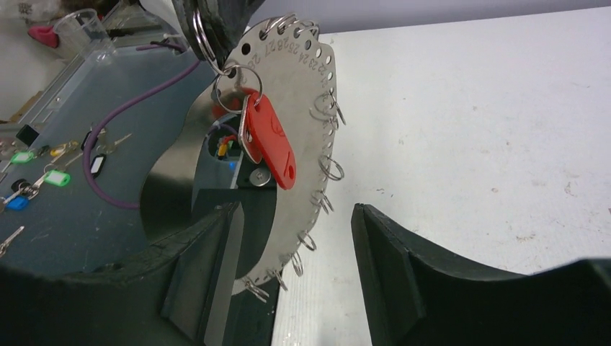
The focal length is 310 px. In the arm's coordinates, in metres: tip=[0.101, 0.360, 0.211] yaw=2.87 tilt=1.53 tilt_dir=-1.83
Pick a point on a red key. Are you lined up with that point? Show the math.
Red key: pixel (259, 115)
Where the gripper would land if lowered straight down: (335, 315)
Offset right in the image ≈ -0.005 m
Offset up in the image ≈ 0.013 m
Image right, in the arm's axes = (cos(yaw), sin(yaw)) = (cos(2.87), sin(2.87)) = (-0.963, 0.268)
Image up, in the arm's axes = (-sin(yaw), cos(yaw)) = (-0.268, -0.963)
Move = offset right × image right + offset up × image up = -0.005 × (-0.963, 0.268) + 0.013 × (-0.268, -0.963) = (0.001, -0.014) m
New position = tip + move = (0.101, 0.360) + (0.001, -0.014) = (0.102, 0.346) m
Distance to move = √(0.001² + (-0.014)²) = 0.014 m
Lined up (within 0.02 m)? 0.014 < 0.02, so yes
